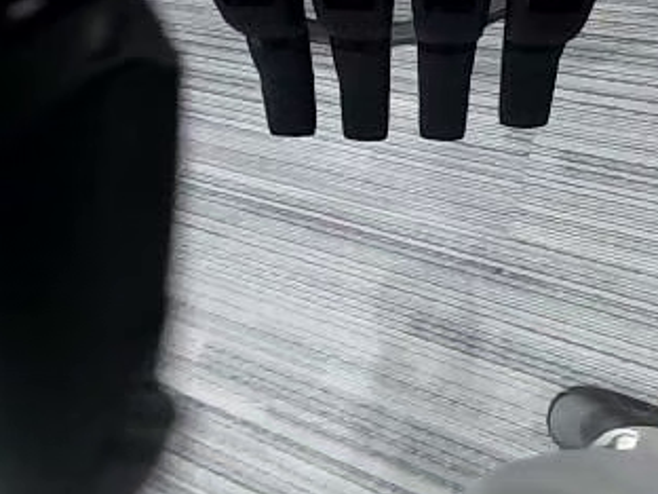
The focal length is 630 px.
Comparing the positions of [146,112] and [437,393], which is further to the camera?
[437,393]

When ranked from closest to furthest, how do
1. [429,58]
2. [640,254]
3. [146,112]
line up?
[146,112] → [429,58] → [640,254]

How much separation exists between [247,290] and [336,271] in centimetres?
11.0

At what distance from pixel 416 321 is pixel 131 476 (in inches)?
21.46

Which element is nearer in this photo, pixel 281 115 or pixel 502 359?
pixel 281 115

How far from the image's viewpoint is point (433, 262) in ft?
2.04

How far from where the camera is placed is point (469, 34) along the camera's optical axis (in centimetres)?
11.8

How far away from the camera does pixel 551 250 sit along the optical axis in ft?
1.89

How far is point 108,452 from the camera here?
86 millimetres

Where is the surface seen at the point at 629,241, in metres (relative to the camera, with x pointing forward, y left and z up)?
(0.549, -0.271, 0.005)

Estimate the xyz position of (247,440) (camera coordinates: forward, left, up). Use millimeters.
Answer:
(703, 84, -205)

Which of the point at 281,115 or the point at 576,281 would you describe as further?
the point at 576,281

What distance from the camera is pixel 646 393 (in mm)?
534

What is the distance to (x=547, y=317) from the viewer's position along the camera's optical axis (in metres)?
0.57

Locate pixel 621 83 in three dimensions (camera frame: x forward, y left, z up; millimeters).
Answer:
(561, -272, 152)

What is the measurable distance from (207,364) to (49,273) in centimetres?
68.4

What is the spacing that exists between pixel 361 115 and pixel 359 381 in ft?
1.61

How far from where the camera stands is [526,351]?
0.58 meters

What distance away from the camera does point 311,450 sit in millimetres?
668

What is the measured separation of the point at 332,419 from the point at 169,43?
616 millimetres

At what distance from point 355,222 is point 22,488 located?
0.59 metres

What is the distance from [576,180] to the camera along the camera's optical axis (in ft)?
1.87

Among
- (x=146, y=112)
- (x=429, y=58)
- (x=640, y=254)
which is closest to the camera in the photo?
(x=146, y=112)
